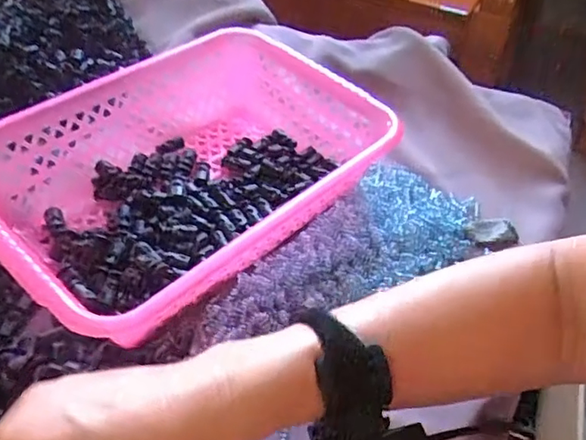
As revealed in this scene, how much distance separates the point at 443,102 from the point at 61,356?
0.462 m

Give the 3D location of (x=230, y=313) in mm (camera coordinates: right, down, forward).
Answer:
(-45, 68, 414)

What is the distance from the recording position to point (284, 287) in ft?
1.378

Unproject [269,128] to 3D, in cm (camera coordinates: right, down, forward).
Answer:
(-2.2, -9.2, 57.6)

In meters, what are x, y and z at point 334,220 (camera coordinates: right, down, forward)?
(0.034, 0.000, 0.461)

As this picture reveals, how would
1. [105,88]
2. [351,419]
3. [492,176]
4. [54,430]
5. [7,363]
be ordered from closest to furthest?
[54,430] → [351,419] → [7,363] → [105,88] → [492,176]

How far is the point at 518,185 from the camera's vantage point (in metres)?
0.532

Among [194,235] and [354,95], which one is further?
[354,95]

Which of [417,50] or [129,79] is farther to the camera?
[417,50]

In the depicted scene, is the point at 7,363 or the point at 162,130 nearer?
the point at 7,363

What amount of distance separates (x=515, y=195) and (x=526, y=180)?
29mm

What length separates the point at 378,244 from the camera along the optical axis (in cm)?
44.5

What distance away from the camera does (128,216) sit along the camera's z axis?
0.465m

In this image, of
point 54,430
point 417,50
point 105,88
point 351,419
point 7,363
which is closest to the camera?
point 54,430

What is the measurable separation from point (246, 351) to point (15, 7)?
0.537 meters

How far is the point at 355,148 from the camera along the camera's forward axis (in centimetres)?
52.3

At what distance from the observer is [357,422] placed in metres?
0.283

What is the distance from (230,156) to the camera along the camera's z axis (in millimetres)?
538

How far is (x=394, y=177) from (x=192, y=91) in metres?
0.209

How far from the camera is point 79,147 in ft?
1.604

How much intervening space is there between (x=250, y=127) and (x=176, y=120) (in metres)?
0.073

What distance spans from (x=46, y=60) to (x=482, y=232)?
46.6cm

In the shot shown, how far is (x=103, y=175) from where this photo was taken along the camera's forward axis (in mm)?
496
